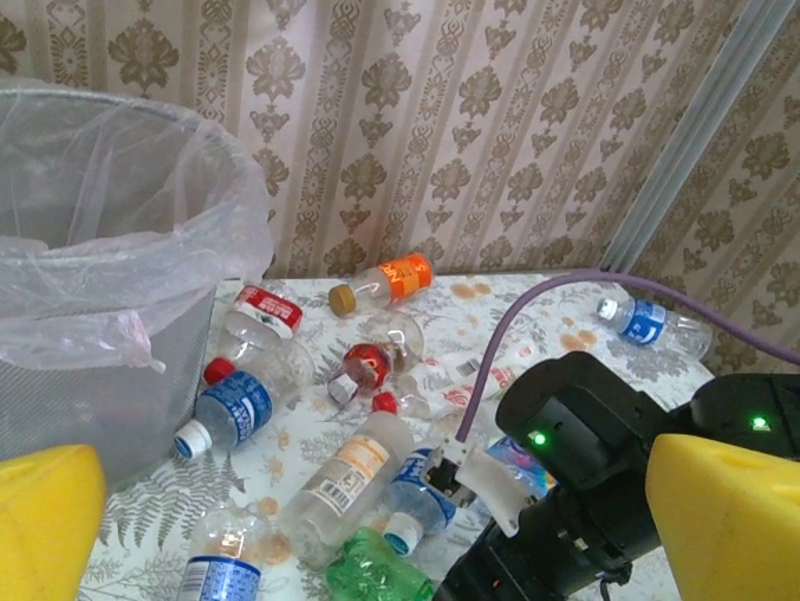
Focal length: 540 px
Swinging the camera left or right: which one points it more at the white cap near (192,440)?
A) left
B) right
A)
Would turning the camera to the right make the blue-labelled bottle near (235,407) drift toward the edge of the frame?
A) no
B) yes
B)
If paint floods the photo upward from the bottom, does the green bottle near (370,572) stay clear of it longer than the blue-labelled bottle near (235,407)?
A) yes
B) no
B)
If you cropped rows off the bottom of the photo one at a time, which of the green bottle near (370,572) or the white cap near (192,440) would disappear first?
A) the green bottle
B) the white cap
A)
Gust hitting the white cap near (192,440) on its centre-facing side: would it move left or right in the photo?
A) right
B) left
B)
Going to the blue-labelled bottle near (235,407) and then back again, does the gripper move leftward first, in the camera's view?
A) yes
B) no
A)
